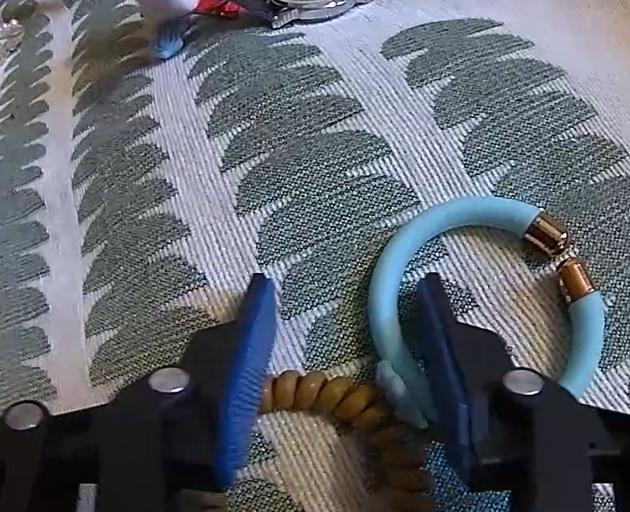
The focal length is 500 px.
In this image, which is closer: the spot at pixel x=261, y=202 or the spot at pixel x=36, y=181? spot at pixel x=261, y=202
farther from camera: the spot at pixel x=449, y=170 or the spot at pixel x=161, y=400? spot at pixel x=449, y=170
Is the spot at pixel x=501, y=367 nearer the camera than the spot at pixel x=367, y=285, or is it the reverse? spot at pixel x=501, y=367
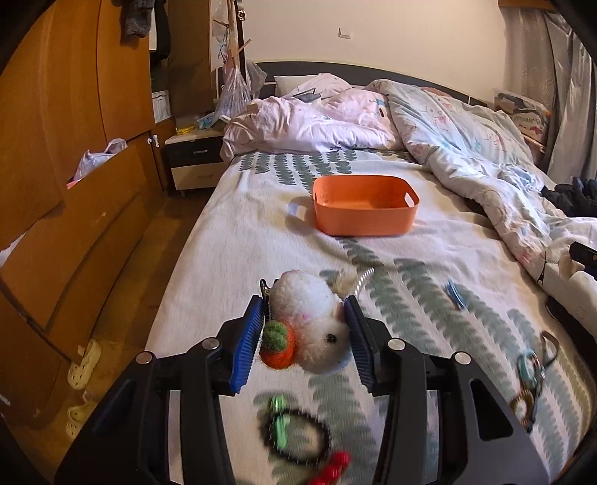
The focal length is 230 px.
In this image, which is closer: the rumpled duvet at x=466, y=149 or the orange carrot at x=281, y=353? orange carrot
farther from camera: the blue clip at x=455, y=294 or the spot at pixel x=283, y=212? spot at pixel x=283, y=212
Is the nightstand at x=194, y=160 nearer the camera than the spot at pixel x=446, y=164, or is it the reverse? spot at pixel x=446, y=164
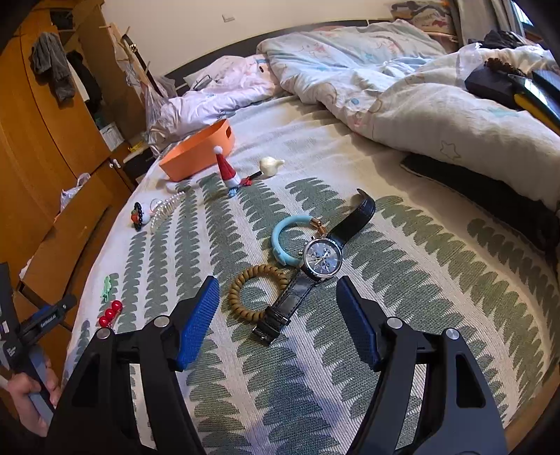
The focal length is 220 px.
In this image, which is closer: the spot at pixel x=327, y=121 or the black-strap watch at x=320, y=261? black-strap watch at x=320, y=261
farther from camera: the spot at pixel x=242, y=131 or the orange bin at x=197, y=156? spot at pixel x=242, y=131
Is the spot at pixel x=256, y=404 nearer the camera than the spot at pixel x=421, y=175, or is it the reverse? spot at pixel x=256, y=404
